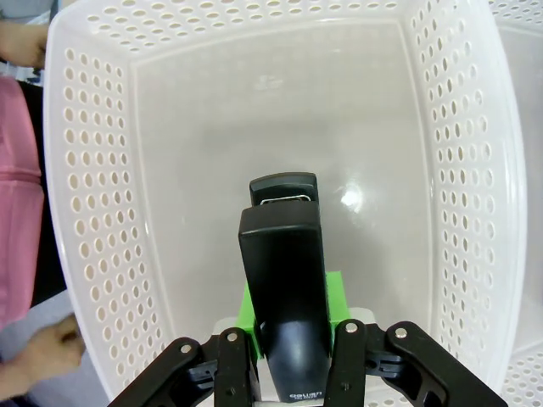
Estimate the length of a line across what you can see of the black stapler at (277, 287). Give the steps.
Actual size ≈ 2.6 cm
Edges: (249, 291), (325, 283)
Size in pixels = sqrt((325 - 249)^2 + (291 - 283)^2) = 76 px
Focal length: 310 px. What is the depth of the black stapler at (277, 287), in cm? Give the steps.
Depth = focal length * actual size / size in pixels = 310 * 2.6 / 76 = 10.6 cm
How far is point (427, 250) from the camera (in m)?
0.179
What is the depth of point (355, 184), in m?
0.179
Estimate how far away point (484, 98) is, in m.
0.108
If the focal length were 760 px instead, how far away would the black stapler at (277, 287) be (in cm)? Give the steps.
Depth = focal length * actual size / size in pixels = 760 * 2.6 / 76 = 26.0 cm
